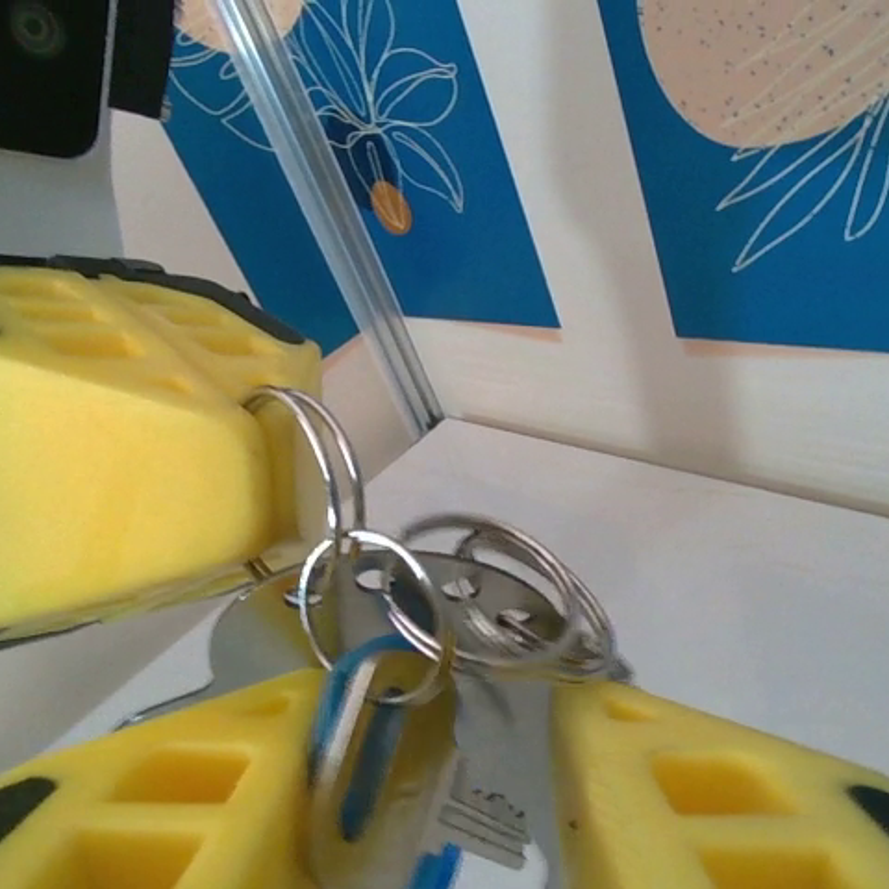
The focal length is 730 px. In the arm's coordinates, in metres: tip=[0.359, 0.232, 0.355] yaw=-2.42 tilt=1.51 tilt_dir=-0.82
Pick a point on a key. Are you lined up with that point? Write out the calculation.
Key: pixel (354, 725)
Going straight down, the gripper lands at: (447, 704)
Offset right in the picture ≈ -0.005 m
Offset up in the picture ≈ -0.013 m
Picture right, in the arm's axes = (cos(yaw), sin(yaw)) = (cos(-2.42), sin(-2.42)) = (-0.751, -0.661)
Picture up, in the arm's axes = (-sin(yaw), cos(yaw)) = (0.661, -0.751)
Move = offset right × picture right + offset up × picture up = -0.005 × (-0.751, -0.661) + (-0.013) × (0.661, -0.751) = (-0.005, 0.013) m
Target = tip + move = (0.359, 0.232) + (-0.005, 0.013) = (0.354, 0.245) m
Distance to move = √((-0.005)² + 0.013²) = 0.014 m
Lined up (within 0.02 m)? 0.014 < 0.02, so yes
